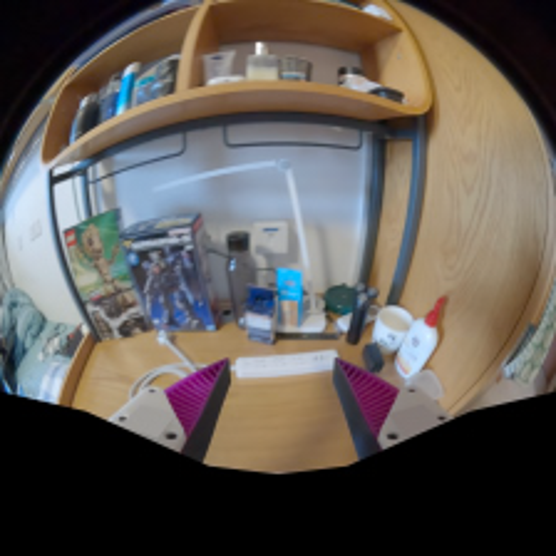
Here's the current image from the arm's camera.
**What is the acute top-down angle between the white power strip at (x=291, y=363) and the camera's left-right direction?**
4 deg

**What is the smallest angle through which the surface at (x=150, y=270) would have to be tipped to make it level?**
87 deg

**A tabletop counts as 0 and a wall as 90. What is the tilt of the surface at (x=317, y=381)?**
0 deg

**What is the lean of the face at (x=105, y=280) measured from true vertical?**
6 deg

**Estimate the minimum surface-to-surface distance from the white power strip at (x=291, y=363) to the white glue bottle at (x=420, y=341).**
14.0 centimetres

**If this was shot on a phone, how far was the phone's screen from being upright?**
31 deg

